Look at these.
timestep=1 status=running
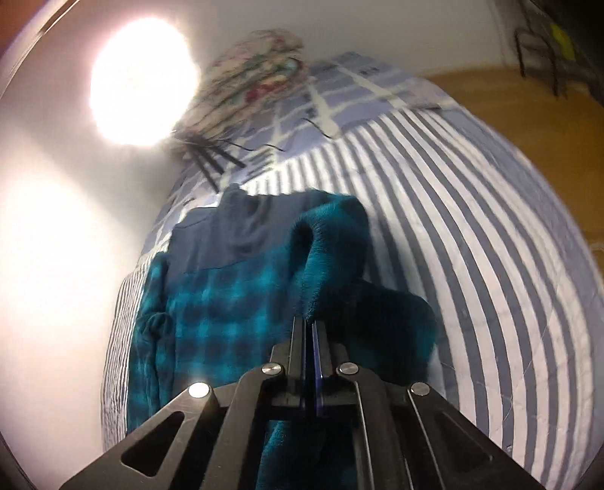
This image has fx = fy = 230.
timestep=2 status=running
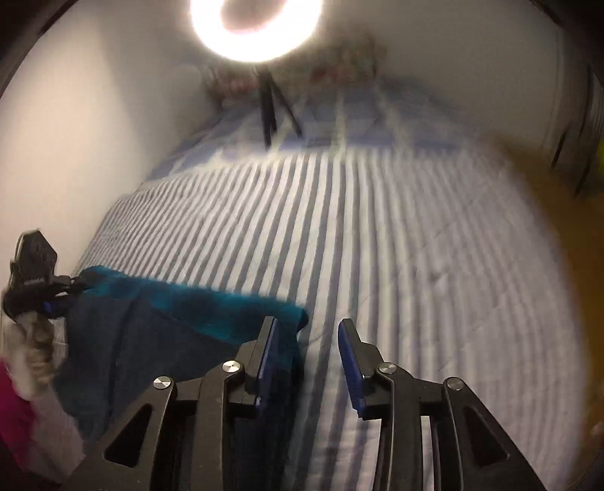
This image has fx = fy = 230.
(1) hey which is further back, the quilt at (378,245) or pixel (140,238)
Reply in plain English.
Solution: Pixel (140,238) lies farther out.
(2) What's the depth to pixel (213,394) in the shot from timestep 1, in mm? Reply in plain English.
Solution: It's about 61 millimeters away.
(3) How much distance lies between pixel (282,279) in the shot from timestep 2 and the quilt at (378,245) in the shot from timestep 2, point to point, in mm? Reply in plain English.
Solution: Approximately 124 millimeters.
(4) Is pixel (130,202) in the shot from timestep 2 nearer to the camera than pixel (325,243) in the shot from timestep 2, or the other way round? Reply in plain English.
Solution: Pixel (325,243) in the shot from timestep 2, it seems.
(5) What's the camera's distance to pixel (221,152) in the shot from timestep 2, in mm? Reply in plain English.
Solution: Around 550 millimeters.
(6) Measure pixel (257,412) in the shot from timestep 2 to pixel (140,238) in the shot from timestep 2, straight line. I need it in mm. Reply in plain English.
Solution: My estimate is 473 millimeters.
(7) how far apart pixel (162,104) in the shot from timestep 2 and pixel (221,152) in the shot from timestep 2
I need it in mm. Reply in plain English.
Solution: 433 millimeters or so.
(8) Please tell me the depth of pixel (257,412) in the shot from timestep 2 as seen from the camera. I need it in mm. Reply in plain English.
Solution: Its depth is about 63 millimeters.
